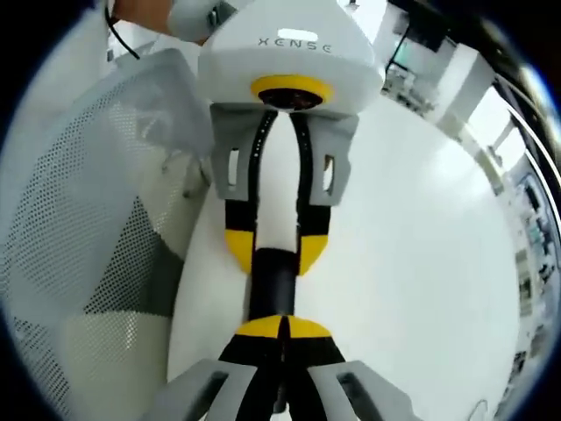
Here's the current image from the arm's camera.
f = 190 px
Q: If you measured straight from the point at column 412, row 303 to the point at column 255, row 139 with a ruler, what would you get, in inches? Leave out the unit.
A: 9.4
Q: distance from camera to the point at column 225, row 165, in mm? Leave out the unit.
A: 113
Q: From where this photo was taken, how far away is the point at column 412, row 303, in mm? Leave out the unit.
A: 170
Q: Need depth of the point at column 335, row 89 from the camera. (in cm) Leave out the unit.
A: 5.3
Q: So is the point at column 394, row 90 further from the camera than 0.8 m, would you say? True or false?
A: true
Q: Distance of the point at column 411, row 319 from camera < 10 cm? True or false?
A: false
